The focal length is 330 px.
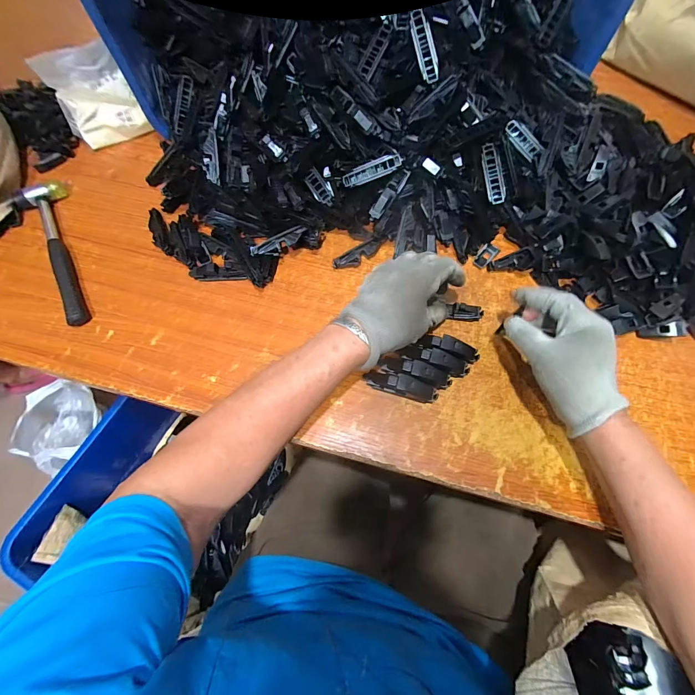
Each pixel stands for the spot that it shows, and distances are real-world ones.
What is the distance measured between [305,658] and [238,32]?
0.72 meters

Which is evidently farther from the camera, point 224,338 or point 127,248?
point 127,248

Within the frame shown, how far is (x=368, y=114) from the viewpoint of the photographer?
41.3 cm

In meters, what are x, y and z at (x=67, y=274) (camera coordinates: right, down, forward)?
(-0.362, -0.095, 0.430)

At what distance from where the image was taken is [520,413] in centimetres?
36.4

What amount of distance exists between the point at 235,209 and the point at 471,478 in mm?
427

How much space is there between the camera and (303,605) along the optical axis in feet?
1.17

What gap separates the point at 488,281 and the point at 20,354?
578 millimetres

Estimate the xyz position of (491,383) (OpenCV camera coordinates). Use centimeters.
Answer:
(16.3, 4.1, 37.7)

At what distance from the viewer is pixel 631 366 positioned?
0.38 meters

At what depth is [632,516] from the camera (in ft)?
0.85

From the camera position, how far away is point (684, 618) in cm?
23.0

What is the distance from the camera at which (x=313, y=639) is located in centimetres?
34.2

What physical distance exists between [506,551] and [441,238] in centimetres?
39.7

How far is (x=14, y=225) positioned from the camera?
46.6 cm

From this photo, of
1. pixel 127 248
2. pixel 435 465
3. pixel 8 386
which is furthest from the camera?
pixel 8 386

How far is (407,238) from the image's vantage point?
0.43m

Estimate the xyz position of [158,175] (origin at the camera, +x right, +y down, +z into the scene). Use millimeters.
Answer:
(-274, -249, 481)

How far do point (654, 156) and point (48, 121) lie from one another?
845 mm

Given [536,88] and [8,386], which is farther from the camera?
[8,386]

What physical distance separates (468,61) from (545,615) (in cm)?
63.3

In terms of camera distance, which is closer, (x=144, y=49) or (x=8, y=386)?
(x=144, y=49)

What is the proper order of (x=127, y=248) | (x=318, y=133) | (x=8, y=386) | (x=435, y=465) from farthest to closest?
(x=8, y=386)
(x=127, y=248)
(x=318, y=133)
(x=435, y=465)
